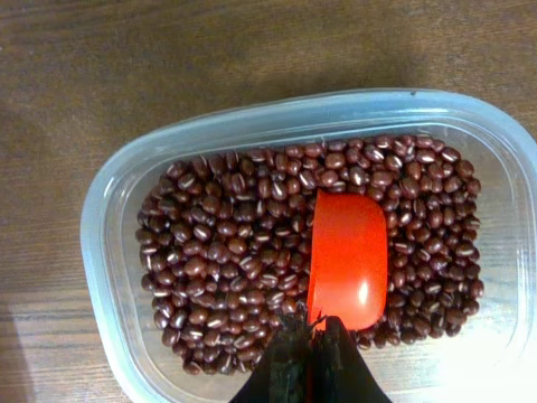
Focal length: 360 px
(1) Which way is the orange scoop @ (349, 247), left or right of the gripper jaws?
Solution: right
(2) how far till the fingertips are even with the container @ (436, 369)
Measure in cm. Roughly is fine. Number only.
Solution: 7
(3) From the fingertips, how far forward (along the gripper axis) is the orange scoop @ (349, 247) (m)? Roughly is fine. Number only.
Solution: 0.04
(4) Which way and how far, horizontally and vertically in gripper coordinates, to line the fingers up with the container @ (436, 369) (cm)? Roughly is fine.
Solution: right: 7, down: 10
